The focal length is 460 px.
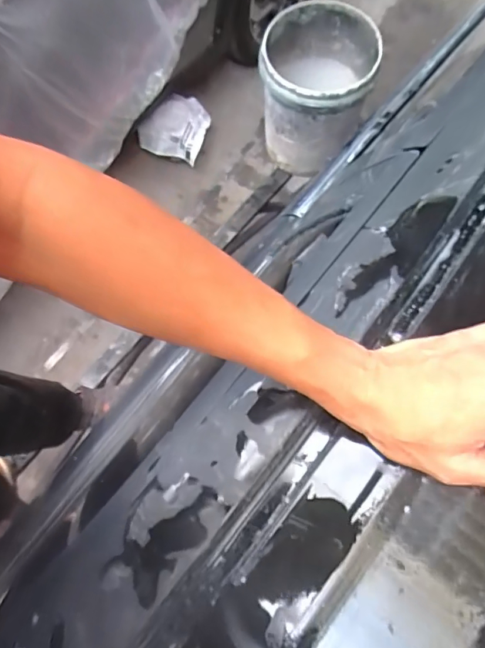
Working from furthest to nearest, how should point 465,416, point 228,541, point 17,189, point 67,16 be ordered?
point 67,16
point 228,541
point 465,416
point 17,189

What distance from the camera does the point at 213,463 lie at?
35.9 centimetres

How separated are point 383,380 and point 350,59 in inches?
47.51

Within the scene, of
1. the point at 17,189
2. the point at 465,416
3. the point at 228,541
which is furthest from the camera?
the point at 228,541

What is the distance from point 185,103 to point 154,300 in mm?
1819

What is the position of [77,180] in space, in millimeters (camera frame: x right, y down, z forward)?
(-92, -80, 258)

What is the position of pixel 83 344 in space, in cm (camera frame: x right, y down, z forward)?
(-61.4, 8.0, 179.5)

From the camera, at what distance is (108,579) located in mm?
347

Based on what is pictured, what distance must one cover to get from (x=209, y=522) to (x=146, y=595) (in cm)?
6.4

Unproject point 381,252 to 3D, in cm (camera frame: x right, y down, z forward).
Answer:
(12.2, -6.3, 40.5)

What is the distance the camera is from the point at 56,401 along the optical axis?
3.539 feet

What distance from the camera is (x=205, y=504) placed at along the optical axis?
1.141 ft

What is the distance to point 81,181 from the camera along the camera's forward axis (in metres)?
0.26

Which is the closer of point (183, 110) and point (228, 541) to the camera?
point (228, 541)

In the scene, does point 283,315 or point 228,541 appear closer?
point 283,315

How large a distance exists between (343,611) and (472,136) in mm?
416

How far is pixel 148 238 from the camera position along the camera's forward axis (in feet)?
0.89

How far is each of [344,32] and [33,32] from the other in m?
0.81

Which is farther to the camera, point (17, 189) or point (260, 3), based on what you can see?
point (260, 3)

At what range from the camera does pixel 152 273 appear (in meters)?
0.27

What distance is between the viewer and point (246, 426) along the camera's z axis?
36.5 cm

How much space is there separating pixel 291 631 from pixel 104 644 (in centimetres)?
13.0

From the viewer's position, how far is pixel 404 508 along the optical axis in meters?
0.32
